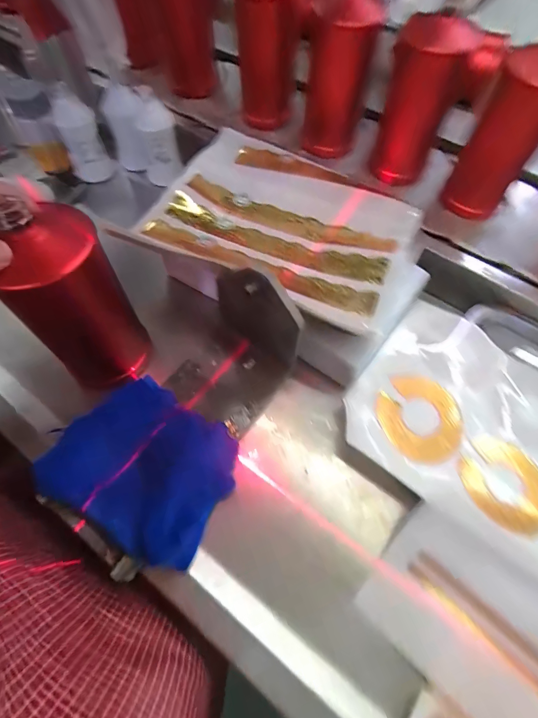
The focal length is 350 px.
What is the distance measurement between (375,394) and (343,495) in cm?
10.3

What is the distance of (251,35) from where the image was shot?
1.702ft

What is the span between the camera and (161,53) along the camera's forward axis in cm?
57.7

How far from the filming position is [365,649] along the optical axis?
284 mm

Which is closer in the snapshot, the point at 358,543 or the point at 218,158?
the point at 358,543

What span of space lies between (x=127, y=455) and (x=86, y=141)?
45.7cm

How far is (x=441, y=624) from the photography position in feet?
0.922

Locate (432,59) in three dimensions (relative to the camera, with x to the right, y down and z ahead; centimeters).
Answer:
(17.6, -32.3, 37.5)

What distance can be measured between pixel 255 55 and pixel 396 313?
485 mm

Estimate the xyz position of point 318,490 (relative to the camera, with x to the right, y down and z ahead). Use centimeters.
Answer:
(4.7, 12.7, 33.5)

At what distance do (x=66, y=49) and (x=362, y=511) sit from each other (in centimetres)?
80.4

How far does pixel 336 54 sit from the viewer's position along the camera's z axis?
45.4 centimetres

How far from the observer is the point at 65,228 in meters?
0.260

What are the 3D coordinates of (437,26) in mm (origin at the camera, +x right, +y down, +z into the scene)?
(184, -362, 381)

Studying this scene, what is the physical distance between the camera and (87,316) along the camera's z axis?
1.156ft

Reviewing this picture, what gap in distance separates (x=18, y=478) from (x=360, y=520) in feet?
1.353

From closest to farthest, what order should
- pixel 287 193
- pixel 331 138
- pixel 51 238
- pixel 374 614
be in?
pixel 51 238, pixel 374 614, pixel 287 193, pixel 331 138

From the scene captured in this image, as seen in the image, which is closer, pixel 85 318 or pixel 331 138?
pixel 85 318

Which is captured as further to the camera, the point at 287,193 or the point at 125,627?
the point at 287,193

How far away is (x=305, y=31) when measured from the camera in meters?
0.537

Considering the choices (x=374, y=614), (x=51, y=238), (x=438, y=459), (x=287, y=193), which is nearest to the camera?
(x=51, y=238)

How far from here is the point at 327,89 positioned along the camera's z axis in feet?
1.636

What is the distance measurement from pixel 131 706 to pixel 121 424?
19.3cm
